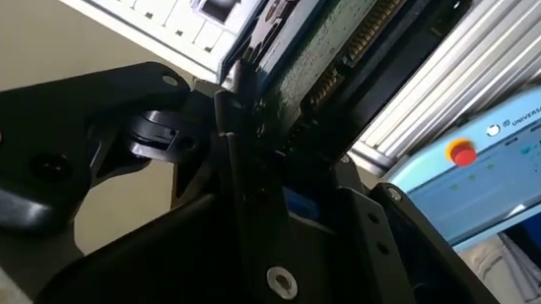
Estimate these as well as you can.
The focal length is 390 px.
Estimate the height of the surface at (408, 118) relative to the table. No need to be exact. 0 centimeters
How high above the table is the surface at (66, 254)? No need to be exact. 42 centimeters
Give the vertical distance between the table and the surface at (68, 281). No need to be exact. 42 centimeters
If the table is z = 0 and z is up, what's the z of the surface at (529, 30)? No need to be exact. 0 centimeters
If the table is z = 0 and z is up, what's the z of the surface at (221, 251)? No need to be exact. 41 centimeters
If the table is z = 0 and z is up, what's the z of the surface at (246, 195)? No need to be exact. 40 centimeters
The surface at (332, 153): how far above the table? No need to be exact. 37 centimeters
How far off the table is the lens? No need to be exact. 46 centimeters
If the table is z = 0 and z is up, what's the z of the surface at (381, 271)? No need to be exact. 41 centimeters
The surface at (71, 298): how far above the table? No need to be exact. 42 centimeters
